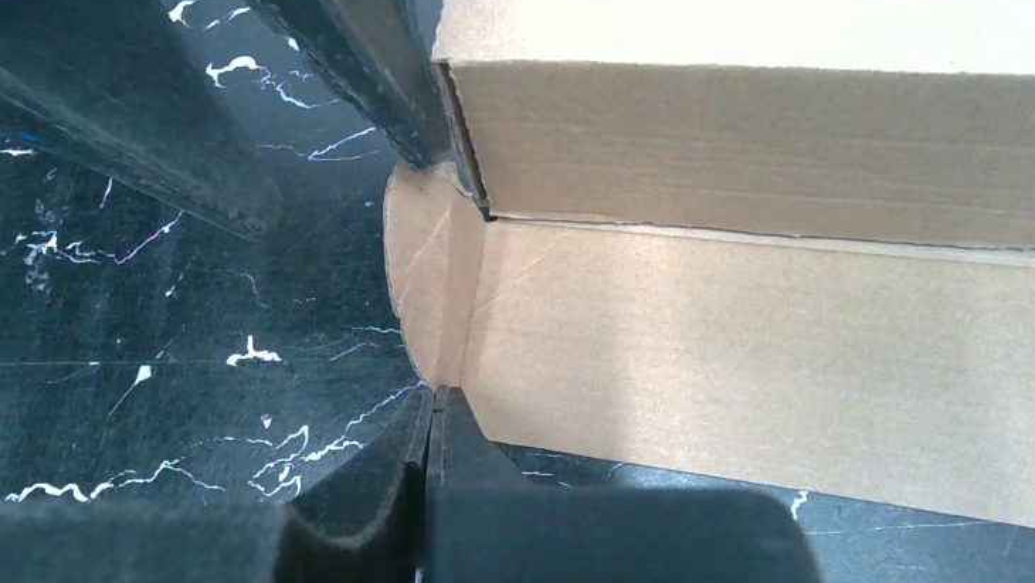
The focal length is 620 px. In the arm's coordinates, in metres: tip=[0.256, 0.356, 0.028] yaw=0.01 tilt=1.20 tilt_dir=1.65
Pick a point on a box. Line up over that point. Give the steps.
Box: at (750, 297)
Where the gripper would land: (442, 409)
Offset right in the image ≈ 0.078 m
Offset up in the image ≈ 0.024 m
Image right, in the arm's axes = (cos(yaw), sin(yaw)) = (cos(0.01), sin(0.01)) = (1.000, 0.010)
Image up, in the arm's axes = (-sin(yaw), cos(yaw)) = (-0.010, 1.000)
Move = offset right × image right + offset up × image up = 0.078 × (1.000, 0.010) + 0.024 × (-0.010, 1.000) = (0.078, 0.025) m
New position = tip + move = (0.256, 0.356) + (0.078, 0.025) = (0.334, 0.381) m
Distance to move = √(0.078² + 0.025²) = 0.082 m
Lined up before the move (within 0.02 m)? 0.082 ≥ 0.02, so no
